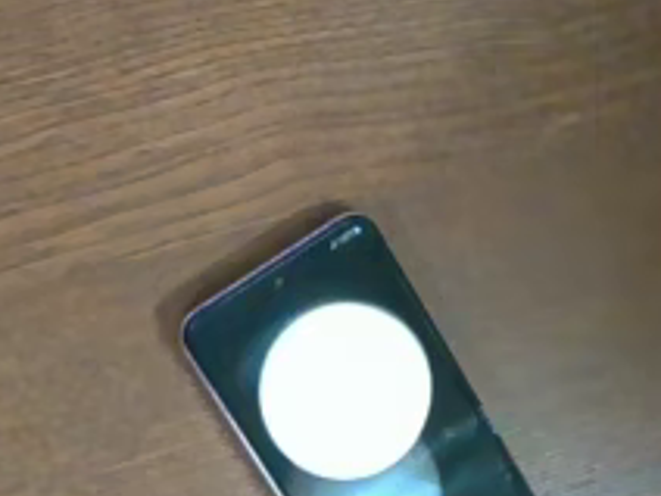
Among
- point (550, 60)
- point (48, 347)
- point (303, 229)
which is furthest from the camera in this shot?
point (550, 60)

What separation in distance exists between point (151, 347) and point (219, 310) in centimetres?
2.5

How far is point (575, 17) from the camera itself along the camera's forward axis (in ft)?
1.138

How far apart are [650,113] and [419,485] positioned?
150 millimetres

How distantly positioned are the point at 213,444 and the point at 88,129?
104mm

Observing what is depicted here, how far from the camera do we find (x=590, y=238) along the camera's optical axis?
0.349 meters

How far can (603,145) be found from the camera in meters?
0.350

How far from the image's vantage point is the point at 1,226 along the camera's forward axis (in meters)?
0.297

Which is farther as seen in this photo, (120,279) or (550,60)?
(550,60)

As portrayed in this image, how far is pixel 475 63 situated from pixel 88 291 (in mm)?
144

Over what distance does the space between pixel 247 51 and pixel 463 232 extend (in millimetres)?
90

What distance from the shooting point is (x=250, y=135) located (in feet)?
1.040

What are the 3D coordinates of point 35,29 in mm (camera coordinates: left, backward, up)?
(87, -300, 64)

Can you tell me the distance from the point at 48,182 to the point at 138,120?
0.108ft

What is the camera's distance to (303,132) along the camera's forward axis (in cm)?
32.2

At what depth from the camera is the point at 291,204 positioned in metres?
0.321

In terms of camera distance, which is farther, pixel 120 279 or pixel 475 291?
pixel 475 291

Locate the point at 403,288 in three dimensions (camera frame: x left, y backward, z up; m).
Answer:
(-0.023, -0.322, -0.013)

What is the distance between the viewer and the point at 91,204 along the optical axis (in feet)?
0.998

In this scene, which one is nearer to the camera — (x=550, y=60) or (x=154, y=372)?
(x=154, y=372)

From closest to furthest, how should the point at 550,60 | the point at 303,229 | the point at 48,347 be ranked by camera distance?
the point at 48,347 → the point at 303,229 → the point at 550,60

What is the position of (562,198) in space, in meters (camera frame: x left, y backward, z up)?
(-0.078, -0.346, 0.016)

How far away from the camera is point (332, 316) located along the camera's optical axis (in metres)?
0.315
